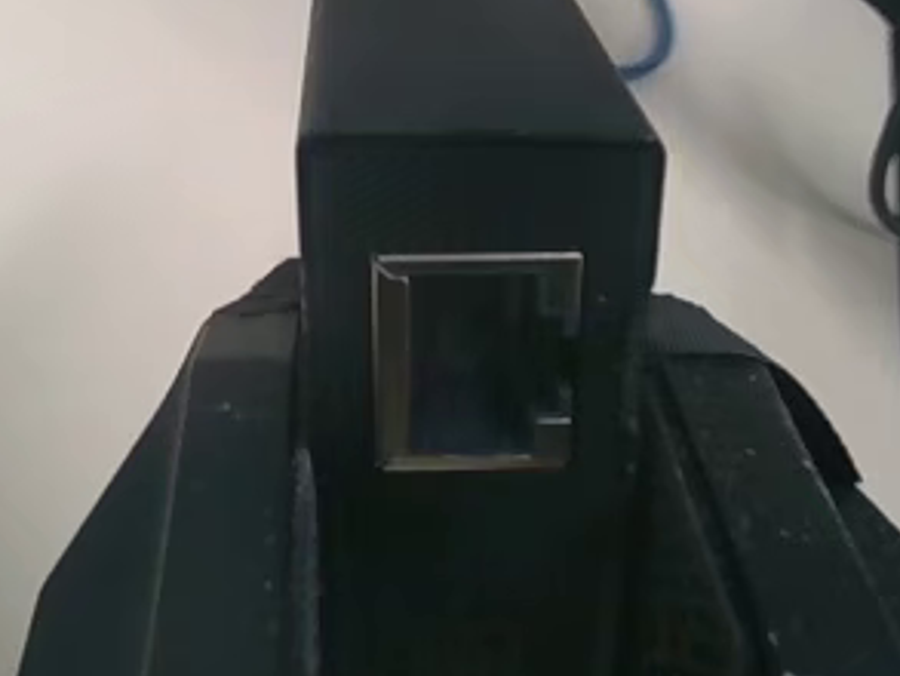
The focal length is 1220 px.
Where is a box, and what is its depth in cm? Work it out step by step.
Position in the image: (471, 265)
Edges: (305, 404), (628, 404)
Apparent size = 628 - 305 = 323 px
Physical size ~ 1.9 cm
Depth = focal length * physical size / apparent size = 1220 * 1.9 / 323 = 7.2 cm
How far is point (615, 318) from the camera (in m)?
0.071
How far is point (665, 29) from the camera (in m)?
0.429
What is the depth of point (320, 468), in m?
0.074
